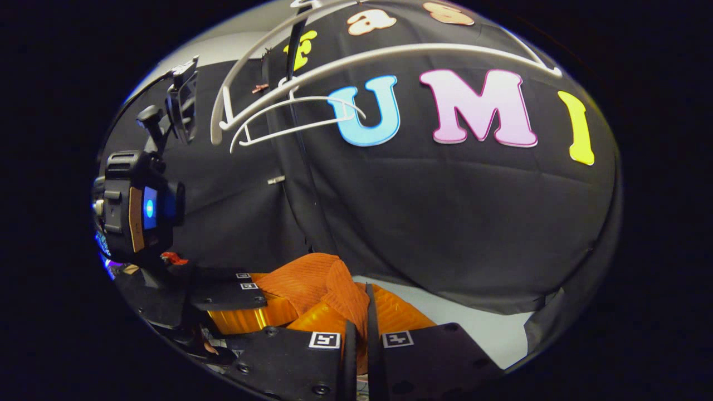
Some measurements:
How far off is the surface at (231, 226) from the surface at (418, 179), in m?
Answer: Just about 0.908 meters.
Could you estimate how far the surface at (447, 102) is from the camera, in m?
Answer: That's 0.398 meters.
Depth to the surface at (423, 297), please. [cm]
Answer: 82.0 centimeters.
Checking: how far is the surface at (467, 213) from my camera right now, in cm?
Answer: That's 51.5 centimeters.
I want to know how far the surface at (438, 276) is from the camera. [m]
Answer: Its depth is about 0.710 meters.
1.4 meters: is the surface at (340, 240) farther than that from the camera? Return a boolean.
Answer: False
